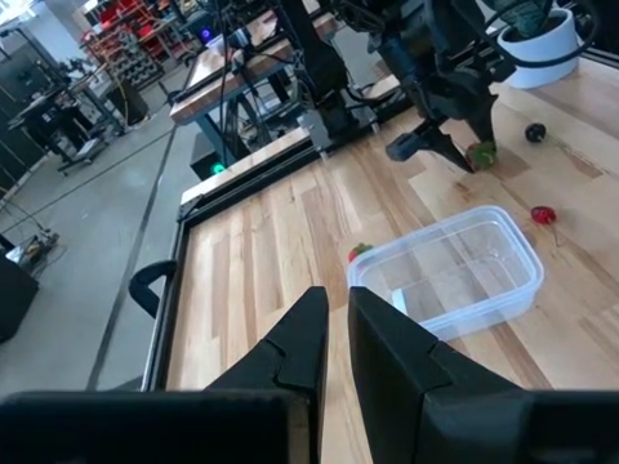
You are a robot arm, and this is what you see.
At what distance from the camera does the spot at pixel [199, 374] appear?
~53.2 cm
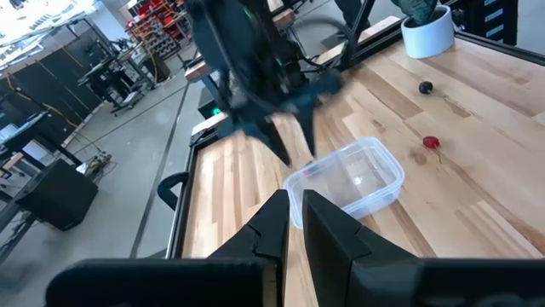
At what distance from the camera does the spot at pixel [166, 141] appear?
~361.6 cm
